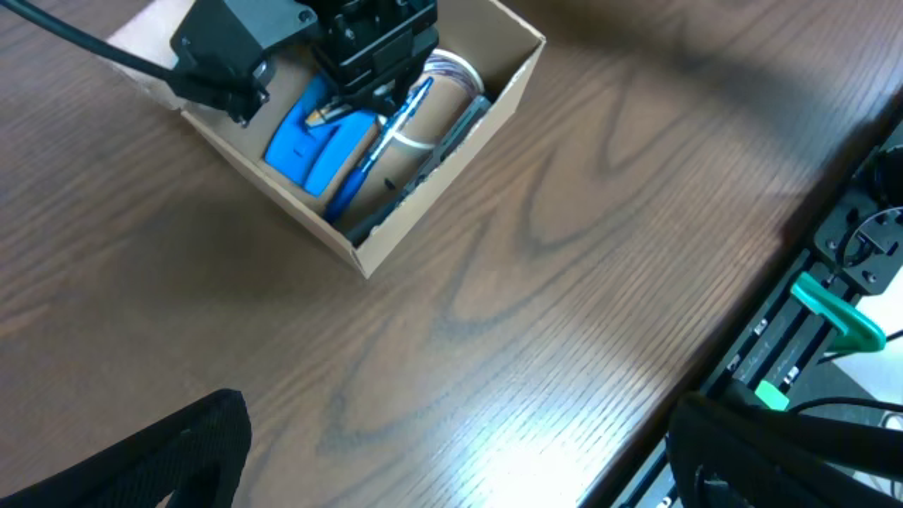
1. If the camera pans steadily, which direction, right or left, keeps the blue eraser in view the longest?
left
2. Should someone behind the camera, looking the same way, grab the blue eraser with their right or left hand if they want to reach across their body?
right
